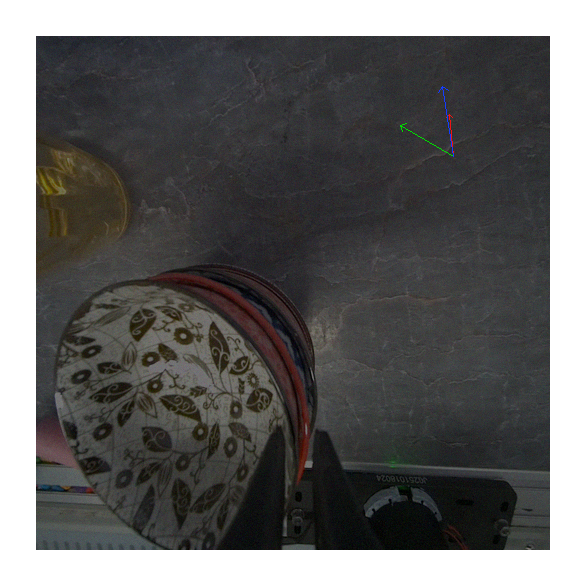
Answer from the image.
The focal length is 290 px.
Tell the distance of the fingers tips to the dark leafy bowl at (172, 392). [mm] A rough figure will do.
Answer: 98
